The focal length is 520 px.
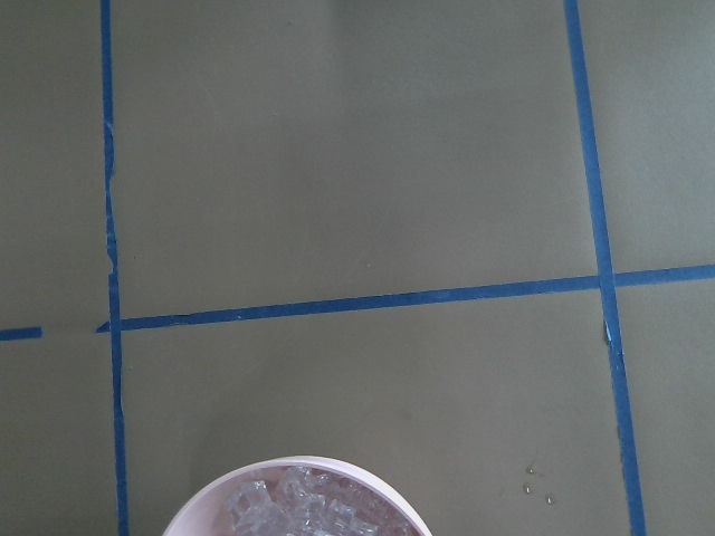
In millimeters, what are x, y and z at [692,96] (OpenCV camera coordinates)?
(250, -127, 385)

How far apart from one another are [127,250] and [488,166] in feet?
1.031

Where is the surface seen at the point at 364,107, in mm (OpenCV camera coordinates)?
(5, -131, 427)

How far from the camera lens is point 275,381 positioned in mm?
422

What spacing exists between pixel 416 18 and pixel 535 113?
0.126 m

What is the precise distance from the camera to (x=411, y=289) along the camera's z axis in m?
0.409

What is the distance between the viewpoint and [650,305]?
380 millimetres

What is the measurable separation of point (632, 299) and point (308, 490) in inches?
10.84

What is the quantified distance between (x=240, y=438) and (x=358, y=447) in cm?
9.7

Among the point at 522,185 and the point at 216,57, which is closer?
the point at 522,185

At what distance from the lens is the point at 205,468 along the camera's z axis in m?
0.425

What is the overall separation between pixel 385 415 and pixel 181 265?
0.213 m

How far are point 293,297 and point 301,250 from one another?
3.9 cm

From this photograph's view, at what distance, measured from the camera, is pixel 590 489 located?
0.377 meters

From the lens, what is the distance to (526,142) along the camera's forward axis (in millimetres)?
403

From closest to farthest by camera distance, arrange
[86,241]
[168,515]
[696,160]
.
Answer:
[696,160]
[168,515]
[86,241]

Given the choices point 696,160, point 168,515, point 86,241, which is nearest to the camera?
point 696,160

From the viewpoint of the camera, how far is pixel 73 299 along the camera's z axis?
0.457 meters

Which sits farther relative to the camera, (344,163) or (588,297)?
(344,163)

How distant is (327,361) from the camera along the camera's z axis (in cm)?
41.6

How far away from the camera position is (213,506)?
36.1cm

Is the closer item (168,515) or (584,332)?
(584,332)

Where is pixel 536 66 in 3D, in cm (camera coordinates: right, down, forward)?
(14.0, -15.7, 40.6)
